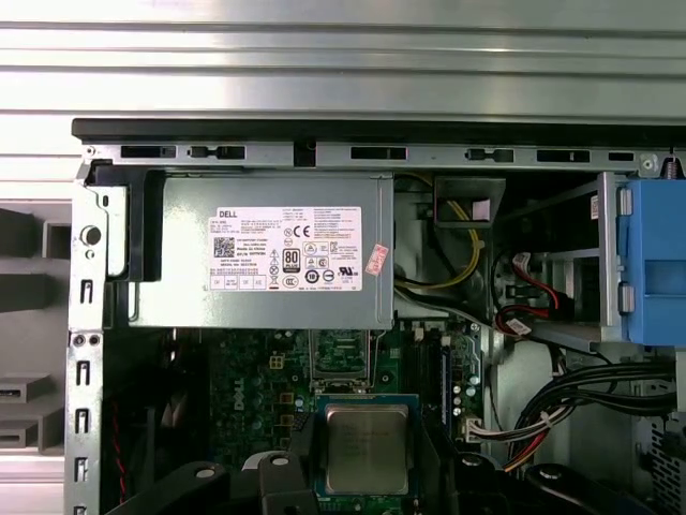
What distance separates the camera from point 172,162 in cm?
20.5

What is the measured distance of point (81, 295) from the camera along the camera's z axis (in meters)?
0.199

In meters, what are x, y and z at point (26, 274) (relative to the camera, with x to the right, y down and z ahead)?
(-0.259, 0.009, 0.342)

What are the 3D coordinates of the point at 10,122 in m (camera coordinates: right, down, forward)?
(-0.298, -0.125, 0.375)

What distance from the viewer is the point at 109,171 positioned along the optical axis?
0.204 m

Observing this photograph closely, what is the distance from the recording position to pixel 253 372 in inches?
13.88

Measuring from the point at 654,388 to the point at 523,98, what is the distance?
278mm

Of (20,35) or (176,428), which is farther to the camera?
(20,35)

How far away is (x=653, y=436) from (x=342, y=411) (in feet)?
1.160

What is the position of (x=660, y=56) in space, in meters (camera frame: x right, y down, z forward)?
(0.291, -0.189, 0.384)

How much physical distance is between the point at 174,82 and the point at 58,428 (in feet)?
1.003

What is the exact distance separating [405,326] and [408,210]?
0.100 m

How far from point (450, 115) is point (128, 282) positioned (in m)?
0.301

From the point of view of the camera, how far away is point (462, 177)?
0.710ft

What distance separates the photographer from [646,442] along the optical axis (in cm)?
36.4

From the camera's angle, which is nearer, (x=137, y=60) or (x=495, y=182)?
(x=495, y=182)

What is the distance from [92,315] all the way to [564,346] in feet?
0.843

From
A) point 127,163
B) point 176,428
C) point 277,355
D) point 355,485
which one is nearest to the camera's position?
point 355,485

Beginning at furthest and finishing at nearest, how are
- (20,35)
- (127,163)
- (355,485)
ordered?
(20,35), (127,163), (355,485)

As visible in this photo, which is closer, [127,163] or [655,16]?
[127,163]

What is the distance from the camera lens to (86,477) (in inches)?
7.67

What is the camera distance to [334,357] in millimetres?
353

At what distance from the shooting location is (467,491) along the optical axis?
95 mm
